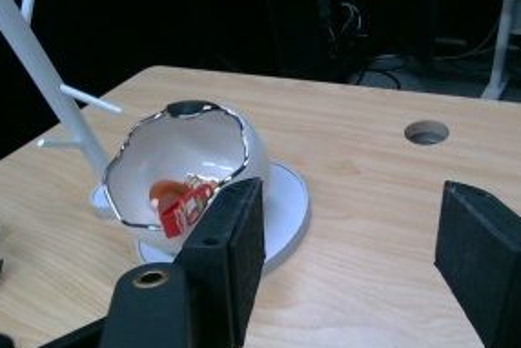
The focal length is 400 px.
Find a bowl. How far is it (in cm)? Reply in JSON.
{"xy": [194, 150], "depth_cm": 37.7}
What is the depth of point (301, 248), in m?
0.353
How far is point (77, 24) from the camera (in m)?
1.073
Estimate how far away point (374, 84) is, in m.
1.845
